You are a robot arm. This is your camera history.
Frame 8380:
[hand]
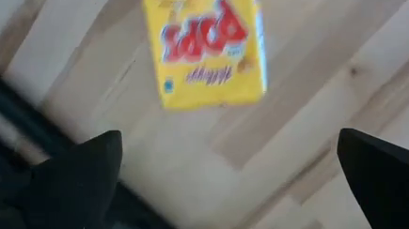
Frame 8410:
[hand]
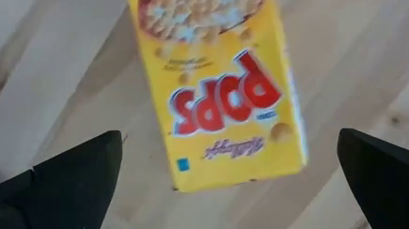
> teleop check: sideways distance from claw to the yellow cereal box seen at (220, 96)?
left by 0.5 cm
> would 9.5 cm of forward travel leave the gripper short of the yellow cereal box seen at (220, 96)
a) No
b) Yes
a) No
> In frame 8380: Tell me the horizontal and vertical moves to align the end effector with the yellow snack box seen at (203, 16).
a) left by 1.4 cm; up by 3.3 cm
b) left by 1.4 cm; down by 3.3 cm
a) left by 1.4 cm; up by 3.3 cm
